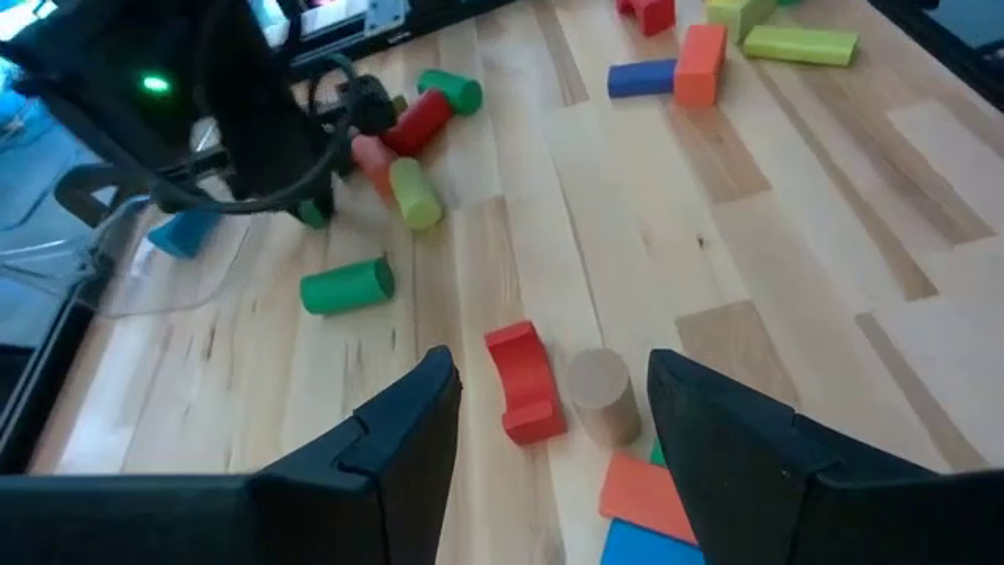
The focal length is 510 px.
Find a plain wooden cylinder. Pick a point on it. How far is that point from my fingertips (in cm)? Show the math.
Where the fingertips would meet: at (554, 376), depth ≈ 11.0 cm
Plain wooden cylinder: at (601, 393), depth ≈ 22.7 cm
Ahead = object depth − fingertip depth = 22.7 − 11.0 = 11.7 cm
Right of the fingertips ≈ 3.2 cm
Down from the fingertips ≈ 2.8 cm
Straight-line distance = √(ahead² + right² + down²) = √(11.7² + 3.2² + 2.8²) = 12.4 cm
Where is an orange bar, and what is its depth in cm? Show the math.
Location: (702, 54)
Edge pixels: (678, 60), (720, 68)
Size in the image = √((720 − 678)² + (68 − 60)²) = 43 px
Real size ≈ 3.1 cm
Depth = focal length × real size ÷ size in the image = 510 × 3.1 ÷ 43 = 36.8 cm
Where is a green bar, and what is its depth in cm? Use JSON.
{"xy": [789, 44], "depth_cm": 38.0}
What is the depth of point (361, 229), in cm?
42.6
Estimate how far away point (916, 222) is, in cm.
28.9
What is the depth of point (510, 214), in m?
0.386
